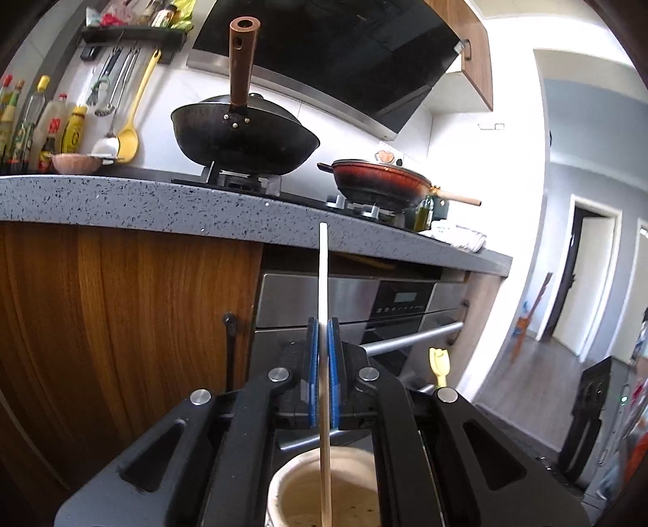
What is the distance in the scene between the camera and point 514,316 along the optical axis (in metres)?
0.836

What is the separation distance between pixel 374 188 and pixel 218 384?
590 mm

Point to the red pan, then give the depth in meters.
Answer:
[381,183], 0.634 meters

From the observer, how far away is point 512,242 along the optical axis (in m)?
0.832

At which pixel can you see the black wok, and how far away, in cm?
[243, 134], 38.5 cm

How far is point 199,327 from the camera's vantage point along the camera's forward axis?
0.261m

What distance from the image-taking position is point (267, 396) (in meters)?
0.066

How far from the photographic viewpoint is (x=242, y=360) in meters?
0.306

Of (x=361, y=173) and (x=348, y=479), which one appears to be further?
(x=361, y=173)

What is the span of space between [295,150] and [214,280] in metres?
0.358

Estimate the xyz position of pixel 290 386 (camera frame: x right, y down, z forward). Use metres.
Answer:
(-0.010, 0.039, 0.074)

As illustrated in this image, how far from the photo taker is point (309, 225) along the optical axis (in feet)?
0.884

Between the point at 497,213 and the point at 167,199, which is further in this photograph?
the point at 497,213

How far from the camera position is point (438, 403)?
0.199 ft

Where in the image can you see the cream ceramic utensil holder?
[292, 487]

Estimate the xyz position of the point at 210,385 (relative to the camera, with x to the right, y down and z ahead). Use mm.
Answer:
(-150, 163, 288)

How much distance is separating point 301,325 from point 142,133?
2.396 feet

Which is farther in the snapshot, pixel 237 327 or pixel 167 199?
pixel 237 327

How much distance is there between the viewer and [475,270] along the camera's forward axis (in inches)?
22.97

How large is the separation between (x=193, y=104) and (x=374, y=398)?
50.1 cm

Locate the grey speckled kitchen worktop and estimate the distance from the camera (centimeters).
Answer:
(122, 203), 15.9 centimeters
